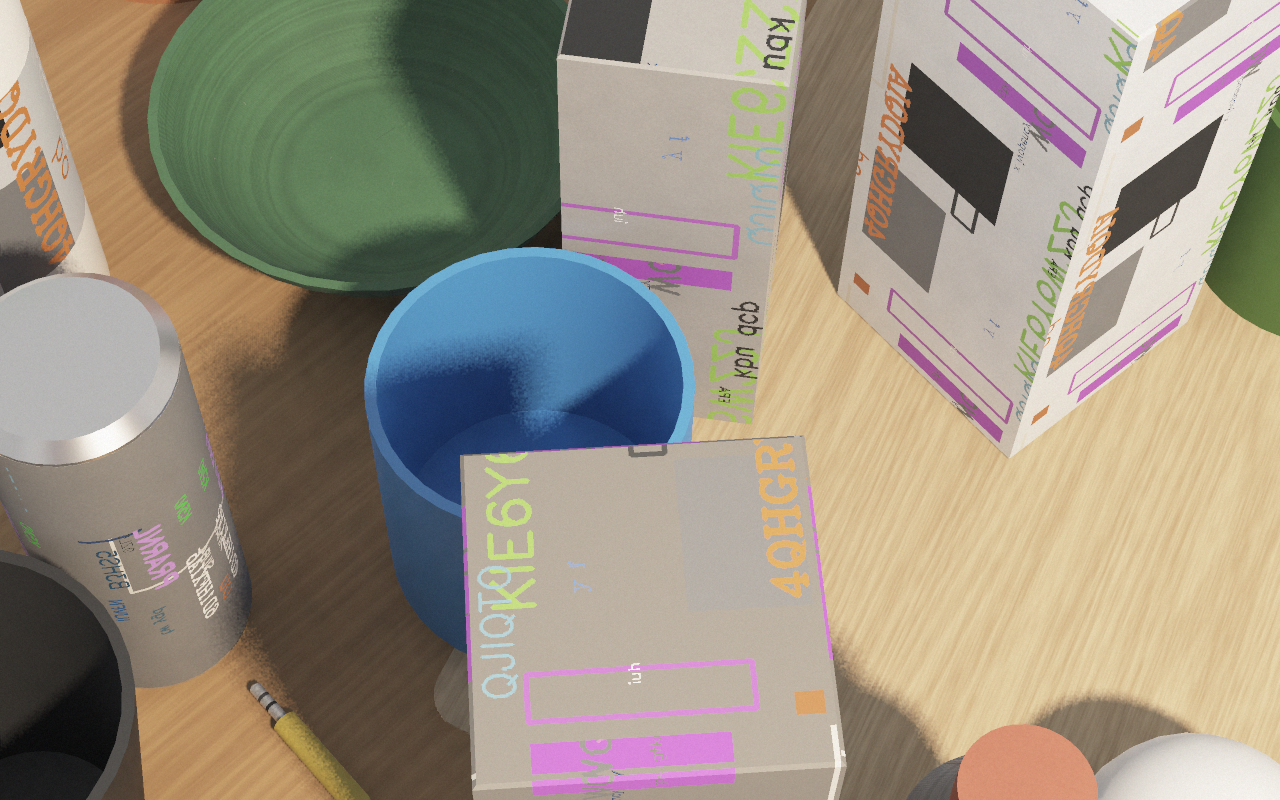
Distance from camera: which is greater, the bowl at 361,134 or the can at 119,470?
the bowl
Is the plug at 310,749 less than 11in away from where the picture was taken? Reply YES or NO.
NO
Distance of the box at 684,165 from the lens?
22.4in
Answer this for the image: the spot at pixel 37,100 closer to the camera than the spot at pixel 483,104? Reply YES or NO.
YES
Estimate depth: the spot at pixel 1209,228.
25.2in
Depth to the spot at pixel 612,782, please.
16.0in
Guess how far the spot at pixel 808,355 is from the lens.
27.0in
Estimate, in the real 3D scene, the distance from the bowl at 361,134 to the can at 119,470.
8.8in
